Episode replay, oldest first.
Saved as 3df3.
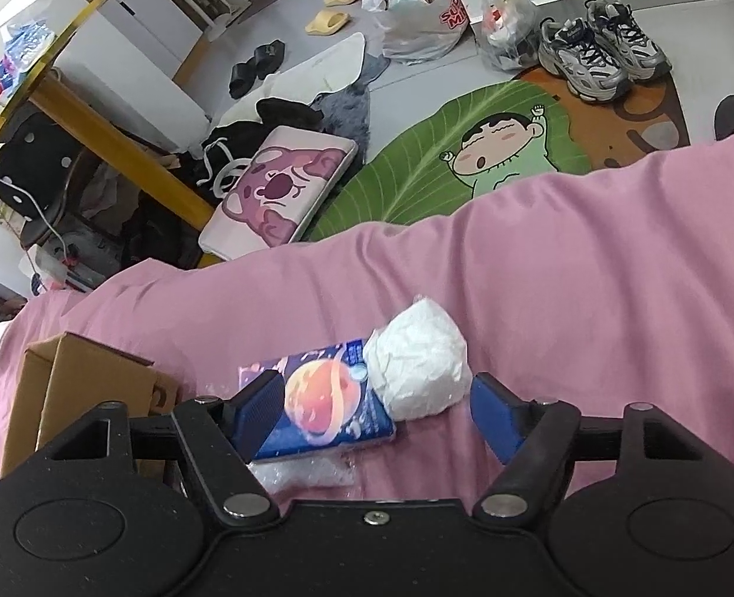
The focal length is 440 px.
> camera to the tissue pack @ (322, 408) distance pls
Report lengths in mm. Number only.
196
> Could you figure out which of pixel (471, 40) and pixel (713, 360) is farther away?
pixel (471, 40)
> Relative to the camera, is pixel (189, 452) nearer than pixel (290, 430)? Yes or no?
Yes
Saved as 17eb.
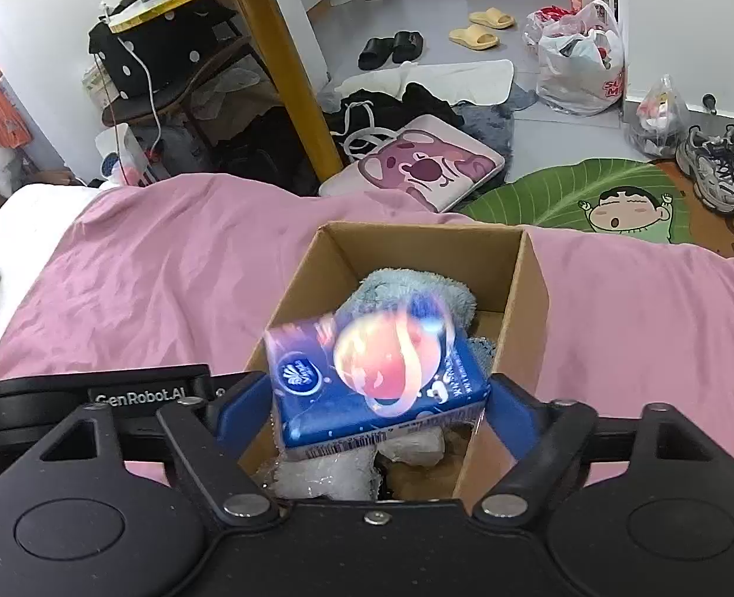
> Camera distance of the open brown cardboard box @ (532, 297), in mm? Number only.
243
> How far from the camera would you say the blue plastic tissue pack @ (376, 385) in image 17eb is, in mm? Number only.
125
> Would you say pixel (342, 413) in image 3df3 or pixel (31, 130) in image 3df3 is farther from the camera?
pixel (31, 130) in image 3df3
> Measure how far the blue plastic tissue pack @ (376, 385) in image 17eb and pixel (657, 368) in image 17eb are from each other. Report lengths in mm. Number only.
246
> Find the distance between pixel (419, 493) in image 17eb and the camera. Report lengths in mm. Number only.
263
